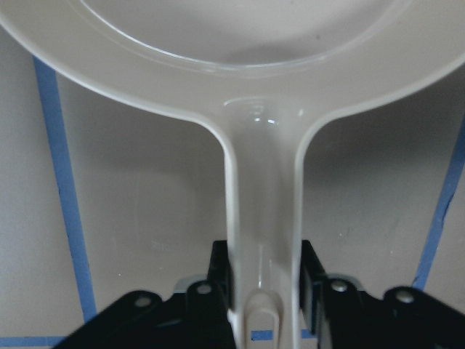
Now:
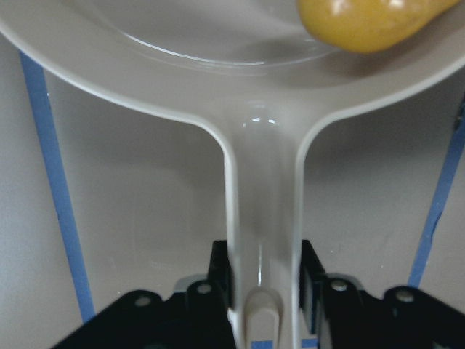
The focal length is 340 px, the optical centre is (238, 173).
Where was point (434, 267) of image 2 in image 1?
[445, 253]
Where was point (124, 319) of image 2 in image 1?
on the gripper
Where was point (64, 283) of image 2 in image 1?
[65, 267]
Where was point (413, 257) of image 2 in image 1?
[423, 243]
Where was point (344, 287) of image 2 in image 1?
on the gripper
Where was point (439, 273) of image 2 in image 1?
[450, 261]
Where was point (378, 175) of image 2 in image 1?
[388, 155]
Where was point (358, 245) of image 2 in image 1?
[367, 229]
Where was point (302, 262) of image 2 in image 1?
on the gripper
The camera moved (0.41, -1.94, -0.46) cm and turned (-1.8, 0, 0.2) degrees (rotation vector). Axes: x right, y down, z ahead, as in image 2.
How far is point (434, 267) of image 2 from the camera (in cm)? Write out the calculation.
Same point in image 1: (445, 253)
Lens distortion: small
Without the rotation = (445, 253) rotated by (1.8, 0, -0.2) degrees = (444, 241)
Shift in y = 241 - 267 = -26 px
Pixels from centre = 241 - 173 = 68 px
Depth = (focal length · move down - pixels from centre · move ahead) / shift = (340 · (-1.94) - 68 · (-0.46)) / (-26) = (-659.6 - (-31.28)) / (-26) = -628.32 / (-26) = 24.2 cm
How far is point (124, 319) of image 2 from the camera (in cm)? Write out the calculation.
Same point in image 1: it moves with the camera, so can't triangulate
Estimated depth ≈ 9.4 cm
